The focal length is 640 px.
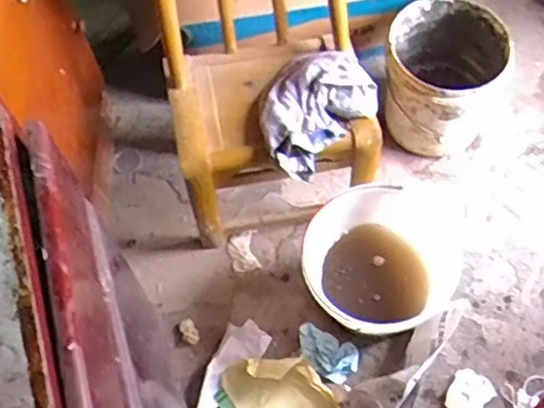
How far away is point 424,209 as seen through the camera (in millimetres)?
1300

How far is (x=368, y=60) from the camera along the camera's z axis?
1506mm

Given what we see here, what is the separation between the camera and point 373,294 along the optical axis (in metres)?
1.226

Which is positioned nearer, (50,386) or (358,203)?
(50,386)

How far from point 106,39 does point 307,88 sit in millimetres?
866

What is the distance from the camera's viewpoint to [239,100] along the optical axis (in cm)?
119.2

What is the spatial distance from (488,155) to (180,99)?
2.260 ft

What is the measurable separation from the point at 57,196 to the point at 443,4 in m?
0.952

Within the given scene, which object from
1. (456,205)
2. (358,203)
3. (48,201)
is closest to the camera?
(48,201)

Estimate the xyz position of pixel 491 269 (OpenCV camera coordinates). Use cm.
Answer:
(45.8, 13.6, 129.6)

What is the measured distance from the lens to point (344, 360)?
1.217 meters

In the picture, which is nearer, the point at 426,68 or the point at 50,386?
the point at 50,386

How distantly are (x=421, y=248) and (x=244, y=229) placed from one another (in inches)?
14.54

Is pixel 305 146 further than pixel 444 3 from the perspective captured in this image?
No

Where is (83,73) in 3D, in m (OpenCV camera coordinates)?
(-0.357, -0.246, 1.280)

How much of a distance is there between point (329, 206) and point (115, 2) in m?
0.885

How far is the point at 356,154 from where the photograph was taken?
1158 mm

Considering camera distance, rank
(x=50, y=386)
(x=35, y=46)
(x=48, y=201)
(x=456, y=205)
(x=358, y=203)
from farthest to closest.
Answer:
1. (x=456, y=205)
2. (x=358, y=203)
3. (x=35, y=46)
4. (x=48, y=201)
5. (x=50, y=386)

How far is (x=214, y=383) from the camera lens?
122.7 cm

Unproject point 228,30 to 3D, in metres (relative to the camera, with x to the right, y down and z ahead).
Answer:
(-0.077, -0.316, 1.205)

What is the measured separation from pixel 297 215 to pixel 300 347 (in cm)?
28.4

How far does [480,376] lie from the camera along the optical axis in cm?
118.1

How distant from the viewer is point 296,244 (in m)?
1.377
